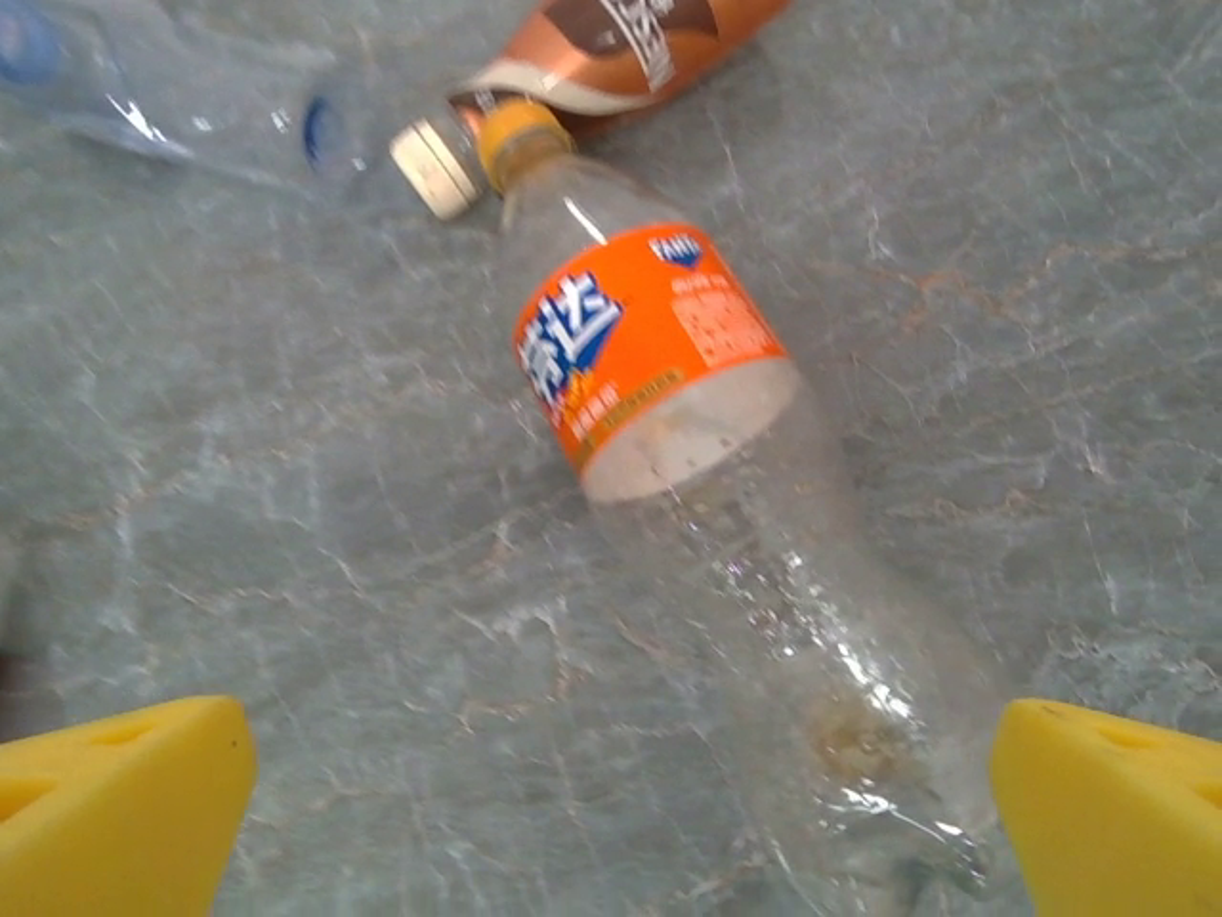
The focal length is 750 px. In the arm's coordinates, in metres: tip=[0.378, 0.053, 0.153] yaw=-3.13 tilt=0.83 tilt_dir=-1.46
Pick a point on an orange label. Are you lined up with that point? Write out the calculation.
Orange label: pixel (646, 314)
Going straight down, the gripper lands at: (672, 739)
Offset right in the picture ≈ -0.001 m
Offset up in the picture ≈ 0.102 m
Picture right, in the arm's axes = (cos(yaw), sin(yaw)) = (cos(-3.13), sin(-3.13)) = (-1.000, -0.012)
Picture up, in the arm's axes = (-sin(yaw), cos(yaw)) = (0.012, -1.000)
Move = offset right × picture right + offset up × picture up = -0.001 × (-1.000, -0.012) + 0.102 × (0.012, -1.000) = (0.002, -0.102) m
Target = tip + move = (0.378, 0.053) + (0.002, -0.102) = (0.380, -0.049) m
Length of the move = √(0.002² + (-0.102)²) = 0.102 m
Lined up (within 0.02 m)? 0.102 ≥ 0.02, so no
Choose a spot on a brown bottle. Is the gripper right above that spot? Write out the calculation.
Brown bottle: pixel (600, 62)
Going straight down, the gripper lands at: (672, 739)
Offset right in the picture ≈ -0.015 m
Offset up in the picture ≈ 0.220 m
Picture right, in the arm's axes = (cos(yaw), sin(yaw)) = (cos(-3.13), sin(-3.13)) = (-1.000, -0.012)
Picture up, in the arm's axes = (-sin(yaw), cos(yaw)) = (0.012, -1.000)
Move = offset right × picture right + offset up × picture up = -0.015 × (-1.000, -0.012) + 0.220 × (0.012, -1.000) = (0.018, -0.220) m
Target = tip + move = (0.378, 0.053) + (0.018, -0.220) = (0.396, -0.167) m
Length of the move = √(0.018² + (-0.220)²) = 0.221 m
Lined up (within 0.02 m)? 0.221 ≥ 0.02, so no
